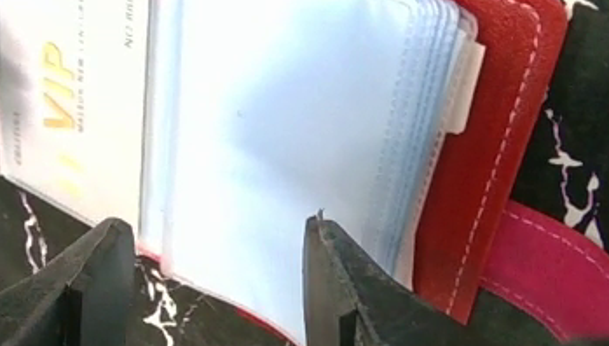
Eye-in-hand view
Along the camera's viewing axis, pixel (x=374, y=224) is 158 mm out.
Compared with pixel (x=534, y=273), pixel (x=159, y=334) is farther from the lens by 83 mm.
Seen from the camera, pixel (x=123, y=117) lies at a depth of 193 mm.
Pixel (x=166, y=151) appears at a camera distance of 188 mm.
